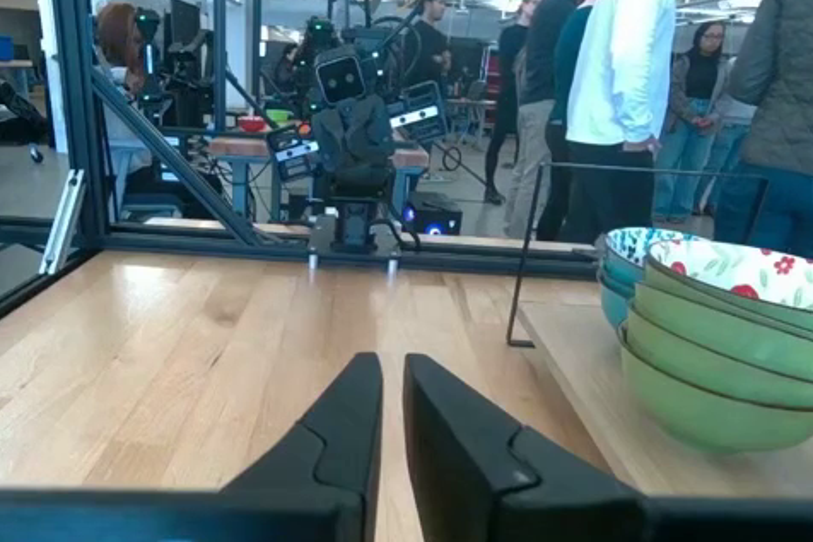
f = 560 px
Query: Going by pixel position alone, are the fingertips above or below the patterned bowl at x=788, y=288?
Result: below
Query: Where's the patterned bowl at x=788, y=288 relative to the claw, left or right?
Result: right
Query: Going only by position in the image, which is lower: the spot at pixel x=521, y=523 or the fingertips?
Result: the spot at pixel x=521, y=523
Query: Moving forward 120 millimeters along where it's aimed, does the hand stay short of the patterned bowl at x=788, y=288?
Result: yes
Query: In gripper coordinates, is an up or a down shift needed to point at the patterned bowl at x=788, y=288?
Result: down
